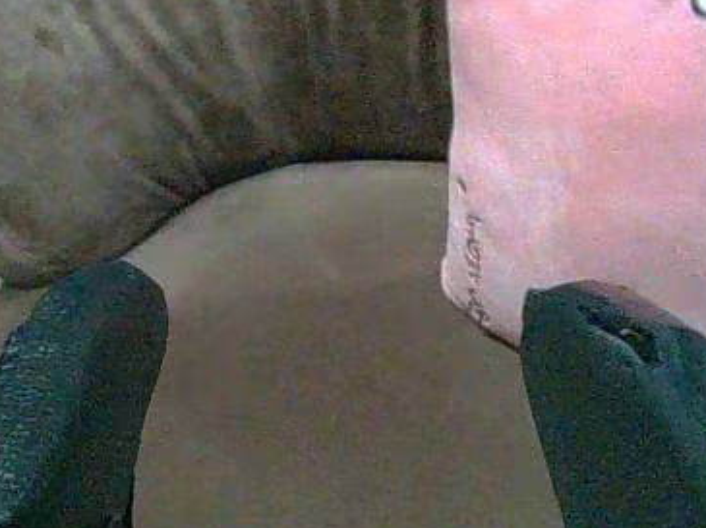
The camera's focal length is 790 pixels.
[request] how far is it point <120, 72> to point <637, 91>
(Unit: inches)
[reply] About 17.2 inches
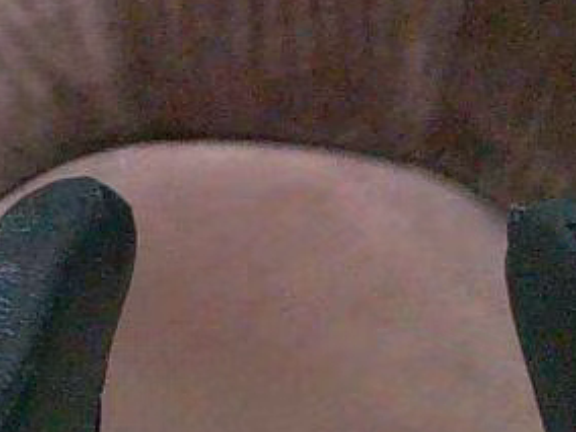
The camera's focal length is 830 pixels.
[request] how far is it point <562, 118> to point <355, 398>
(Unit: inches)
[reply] About 10.6 inches
